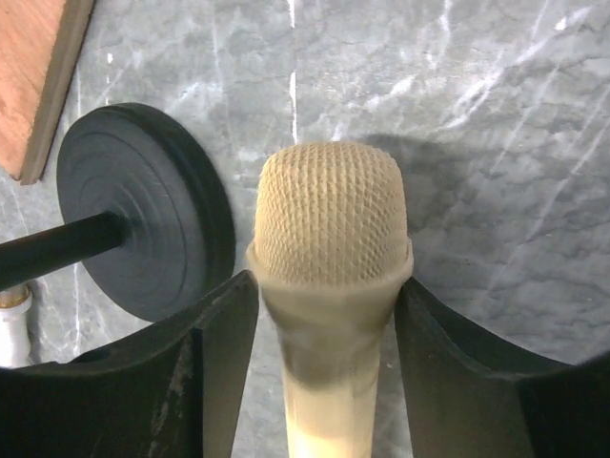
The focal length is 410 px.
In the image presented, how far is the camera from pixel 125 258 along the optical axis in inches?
8.07

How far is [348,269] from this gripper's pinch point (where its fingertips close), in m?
0.037

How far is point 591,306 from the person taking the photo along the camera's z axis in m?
0.118

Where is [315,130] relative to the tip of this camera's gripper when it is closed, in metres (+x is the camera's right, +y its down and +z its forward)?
(-0.003, -0.054, 0.001)

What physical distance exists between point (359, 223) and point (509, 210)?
5.0 centimetres

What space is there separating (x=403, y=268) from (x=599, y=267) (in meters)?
0.057

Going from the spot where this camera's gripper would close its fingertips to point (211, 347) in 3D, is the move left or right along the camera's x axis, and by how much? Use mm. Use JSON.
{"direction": "left", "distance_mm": 29}

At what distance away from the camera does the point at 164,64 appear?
180 mm

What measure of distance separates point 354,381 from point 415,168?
7.2 centimetres

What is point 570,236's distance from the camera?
115 mm

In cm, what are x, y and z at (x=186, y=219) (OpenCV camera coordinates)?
(-5.0, -0.4, 17.9)

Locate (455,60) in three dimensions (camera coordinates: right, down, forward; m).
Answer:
(0.044, -0.050, 0.118)

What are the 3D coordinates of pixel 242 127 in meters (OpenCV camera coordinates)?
(-0.025, -0.041, 0.168)

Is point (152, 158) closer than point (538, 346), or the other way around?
point (538, 346)

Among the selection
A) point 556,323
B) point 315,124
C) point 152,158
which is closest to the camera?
point 556,323

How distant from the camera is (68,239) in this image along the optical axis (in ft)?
0.577

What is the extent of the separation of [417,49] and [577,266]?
3.19 inches

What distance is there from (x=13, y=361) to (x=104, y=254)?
20.1cm

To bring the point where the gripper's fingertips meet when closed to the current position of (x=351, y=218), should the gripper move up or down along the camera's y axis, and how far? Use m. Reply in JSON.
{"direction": "up", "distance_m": 0.021}

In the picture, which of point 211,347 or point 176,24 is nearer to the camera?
point 211,347

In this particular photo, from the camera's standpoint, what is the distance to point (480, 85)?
0.116m

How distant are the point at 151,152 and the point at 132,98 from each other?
38mm

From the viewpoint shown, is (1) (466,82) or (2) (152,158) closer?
(1) (466,82)

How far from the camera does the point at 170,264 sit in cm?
19.1

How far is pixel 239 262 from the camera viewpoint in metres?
0.192

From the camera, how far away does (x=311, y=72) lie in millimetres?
144

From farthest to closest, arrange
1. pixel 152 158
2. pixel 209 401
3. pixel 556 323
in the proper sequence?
1. pixel 152 158
2. pixel 556 323
3. pixel 209 401
